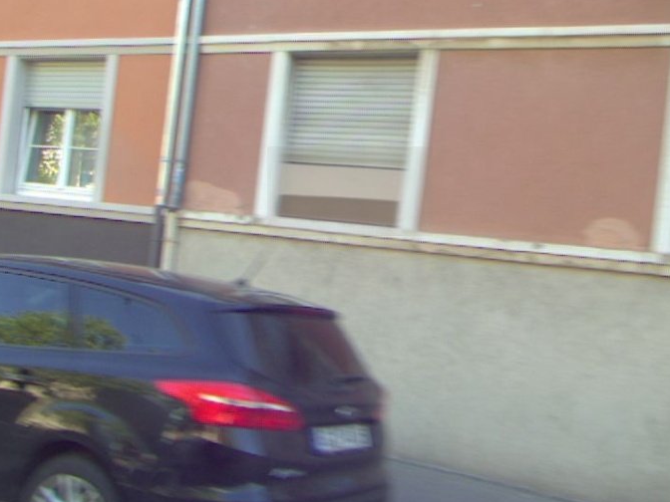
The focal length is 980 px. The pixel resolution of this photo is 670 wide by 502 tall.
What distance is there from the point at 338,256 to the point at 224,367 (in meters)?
4.56

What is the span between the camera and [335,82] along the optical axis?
927 cm

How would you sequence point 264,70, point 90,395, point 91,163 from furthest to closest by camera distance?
point 91,163, point 264,70, point 90,395

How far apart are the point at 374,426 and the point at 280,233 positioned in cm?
423

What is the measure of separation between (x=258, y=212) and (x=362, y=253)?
1.25 metres

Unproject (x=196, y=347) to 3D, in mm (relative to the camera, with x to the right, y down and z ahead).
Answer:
(-618, 417, 4385)

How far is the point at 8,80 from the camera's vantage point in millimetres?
11327

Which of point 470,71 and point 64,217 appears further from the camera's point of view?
point 64,217

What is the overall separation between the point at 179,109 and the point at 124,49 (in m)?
1.07

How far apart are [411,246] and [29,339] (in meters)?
4.13

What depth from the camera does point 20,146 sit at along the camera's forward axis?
37.5 feet

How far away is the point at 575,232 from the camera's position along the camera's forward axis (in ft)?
25.5

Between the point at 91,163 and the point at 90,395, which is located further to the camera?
the point at 91,163

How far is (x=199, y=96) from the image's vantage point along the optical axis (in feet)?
32.4

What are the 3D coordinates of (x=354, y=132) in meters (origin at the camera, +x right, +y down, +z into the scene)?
(0.18, -1.05, 9.11)

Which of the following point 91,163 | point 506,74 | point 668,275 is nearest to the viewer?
point 668,275

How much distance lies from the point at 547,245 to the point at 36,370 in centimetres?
449

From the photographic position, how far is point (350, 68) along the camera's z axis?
9181 mm

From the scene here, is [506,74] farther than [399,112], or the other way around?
[399,112]

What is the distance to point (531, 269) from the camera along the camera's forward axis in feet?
25.9

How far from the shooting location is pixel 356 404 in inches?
188

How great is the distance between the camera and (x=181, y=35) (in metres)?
9.88

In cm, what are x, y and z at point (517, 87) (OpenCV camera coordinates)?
(150, -129, 816)
